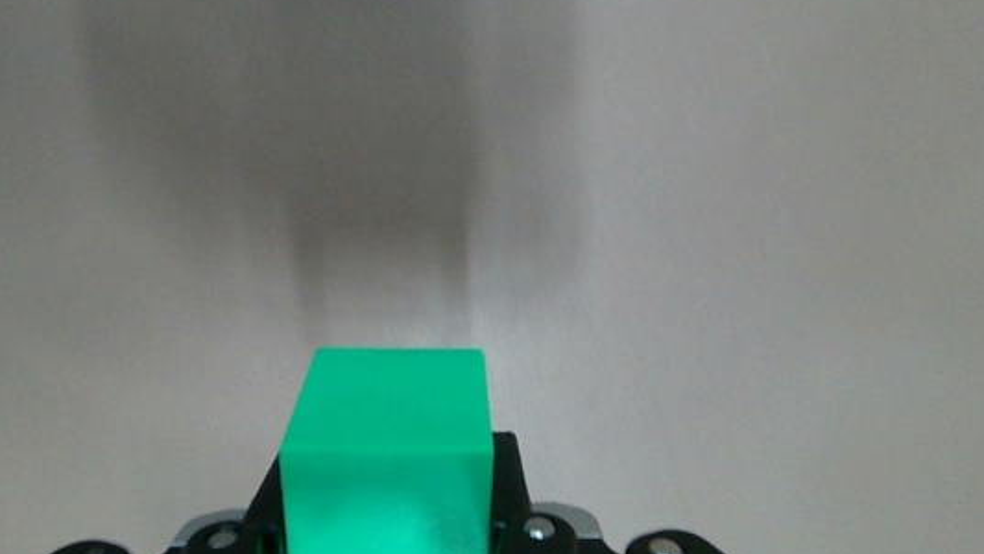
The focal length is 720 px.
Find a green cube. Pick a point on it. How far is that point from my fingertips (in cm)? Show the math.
Where the fingertips would meet: at (398, 471), depth ≈ 16.4 cm
Green cube: at (390, 475), depth ≈ 11.9 cm
Forward = object depth - fingertip depth = 11.9 - 16.4 = -4.5 cm
Right of the fingertips ≈ 0.2 cm
Down from the fingertips ≈ -1.6 cm
Distance = sqrt(forward^2 + right^2 + down^2) = sqrt((-4.5)^2 + 0.2^2 + (-1.6)^2) = 4.8 cm
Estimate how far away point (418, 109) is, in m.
0.207
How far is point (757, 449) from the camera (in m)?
0.226
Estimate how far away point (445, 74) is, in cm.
20.6
